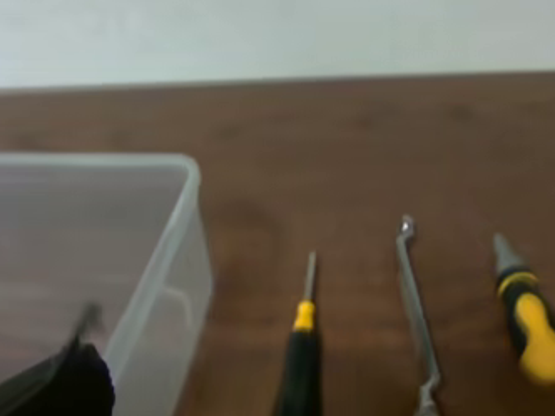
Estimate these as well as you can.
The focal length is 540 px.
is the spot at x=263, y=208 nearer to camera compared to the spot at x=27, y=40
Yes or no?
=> Yes.
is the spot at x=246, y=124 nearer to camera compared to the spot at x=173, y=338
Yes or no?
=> No.
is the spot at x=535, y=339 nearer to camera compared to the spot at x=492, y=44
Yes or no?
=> Yes.
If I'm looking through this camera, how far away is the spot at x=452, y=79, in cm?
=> 56.5
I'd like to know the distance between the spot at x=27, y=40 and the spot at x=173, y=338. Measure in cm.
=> 43.8
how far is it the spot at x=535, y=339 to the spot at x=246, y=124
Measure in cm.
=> 35.2
